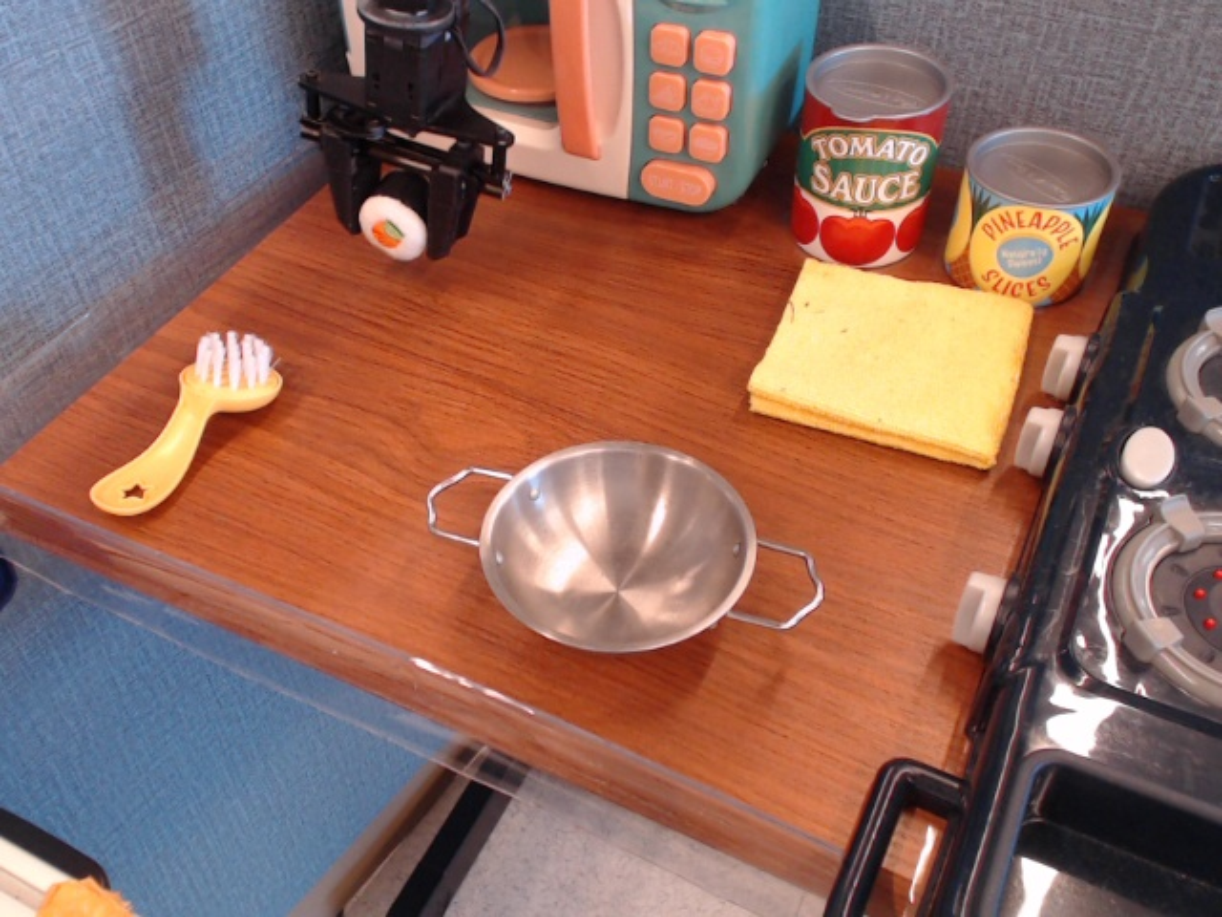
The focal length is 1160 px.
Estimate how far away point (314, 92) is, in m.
0.513
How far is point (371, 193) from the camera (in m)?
0.554
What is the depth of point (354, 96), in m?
0.511
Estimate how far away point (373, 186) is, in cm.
55.4
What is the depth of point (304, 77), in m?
0.518
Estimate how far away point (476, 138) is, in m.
0.498
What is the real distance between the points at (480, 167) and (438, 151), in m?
0.022
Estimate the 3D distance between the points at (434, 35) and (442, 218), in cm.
8.2
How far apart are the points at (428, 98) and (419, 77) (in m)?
0.012
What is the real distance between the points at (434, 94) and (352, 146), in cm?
4.8
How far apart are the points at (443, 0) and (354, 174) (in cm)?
9.2
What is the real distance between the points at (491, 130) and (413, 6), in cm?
6.1
